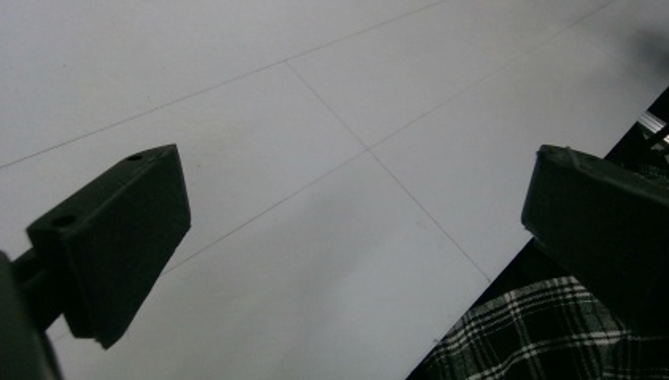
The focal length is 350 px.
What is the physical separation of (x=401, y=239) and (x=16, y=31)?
26.8cm

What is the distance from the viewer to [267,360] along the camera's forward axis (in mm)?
153

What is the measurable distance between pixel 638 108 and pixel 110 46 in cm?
43.3

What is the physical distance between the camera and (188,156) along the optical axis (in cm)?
19.6

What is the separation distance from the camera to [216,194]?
0.615 feet

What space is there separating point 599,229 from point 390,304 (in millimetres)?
119

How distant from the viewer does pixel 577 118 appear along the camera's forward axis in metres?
0.29

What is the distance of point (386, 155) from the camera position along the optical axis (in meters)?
0.23

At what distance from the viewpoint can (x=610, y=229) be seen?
71 millimetres

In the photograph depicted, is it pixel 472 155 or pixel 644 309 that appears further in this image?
pixel 472 155

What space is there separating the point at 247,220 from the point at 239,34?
15.1cm

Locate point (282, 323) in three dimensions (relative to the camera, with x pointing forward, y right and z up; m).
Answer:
(0.162, -0.025, -0.063)

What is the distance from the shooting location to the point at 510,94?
0.28 m

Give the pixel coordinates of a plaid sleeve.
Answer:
[537,336]

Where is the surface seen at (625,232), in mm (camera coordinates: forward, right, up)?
(68, 58, -9)

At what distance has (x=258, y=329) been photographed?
15.9 centimetres

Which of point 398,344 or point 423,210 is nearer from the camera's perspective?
point 398,344

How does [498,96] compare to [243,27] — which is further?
[498,96]
